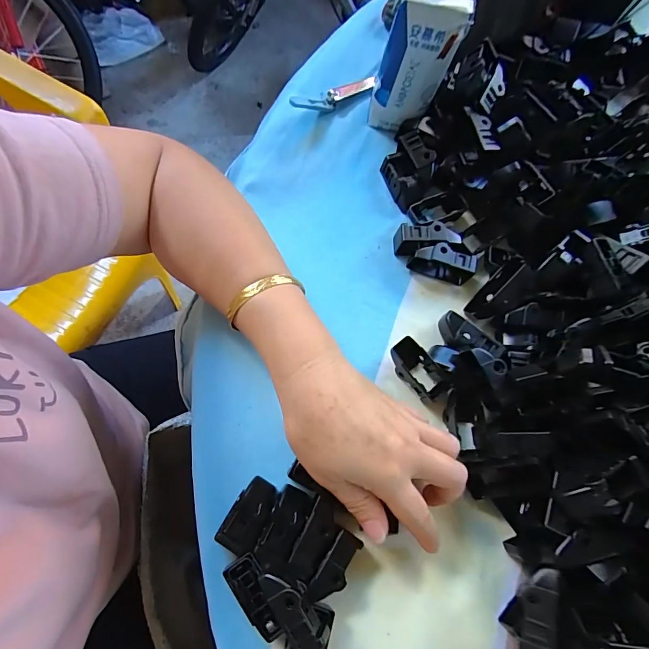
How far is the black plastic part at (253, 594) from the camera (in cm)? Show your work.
Opposite edges: (235, 559), (270, 643)
Real size: about 5.7 cm
Apparent size = sqrt((270 - 235)^2 + (643 - 559)^2) = 91 px
Focal length: about 390 px
Distance from the camera = focal length * real size / apparent size = 390 * 5.7 / 91 = 24.4 cm
